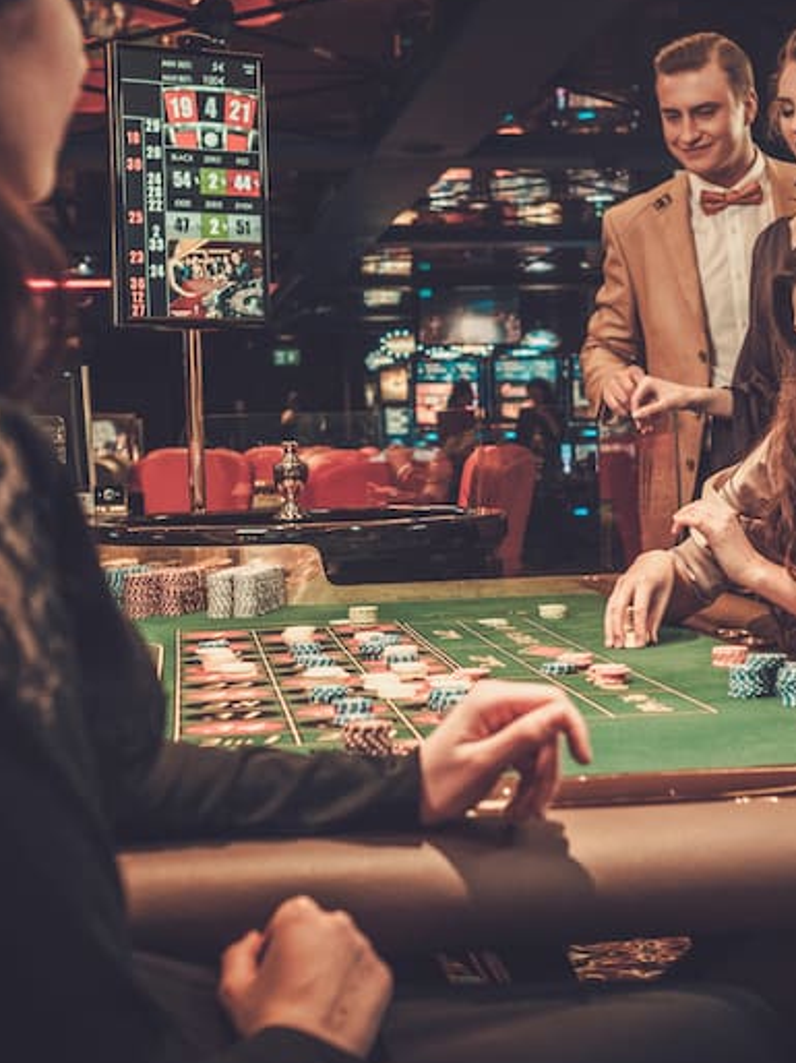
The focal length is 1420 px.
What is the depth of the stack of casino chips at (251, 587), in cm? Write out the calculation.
Opposite edges: (206, 590), (287, 590)
Physical size ≈ 17.7 cm
Size in the image = 287 - 206 = 81 px
Distance from the camera = focal length × physical size / size in the image = 1420 × 17.7 / 81 = 310.3 cm
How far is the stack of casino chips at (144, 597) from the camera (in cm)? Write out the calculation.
Opposite edges: (142, 567), (142, 620)
Physical size ≈ 11.5 cm
Size in the image = 620 - 567 = 53 px
Distance from the camera = focal length × physical size / size in the image = 1420 × 11.5 / 53 = 308.1 cm
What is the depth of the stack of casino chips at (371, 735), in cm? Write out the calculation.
Opposite edges: (342, 737), (393, 737)
Physical size ≈ 6.2 cm
Size in the image = 393 - 342 = 51 px
Distance from the camera = focal length × physical size / size in the image = 1420 × 6.2 / 51 = 172.6 cm
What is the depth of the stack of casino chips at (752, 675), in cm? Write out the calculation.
Opposite edges: (727, 675), (777, 675)
Physical size ≈ 7.4 cm
Size in the image = 777 - 727 = 50 px
Distance from the camera = focal length × physical size / size in the image = 1420 × 7.4 / 50 = 210.2 cm
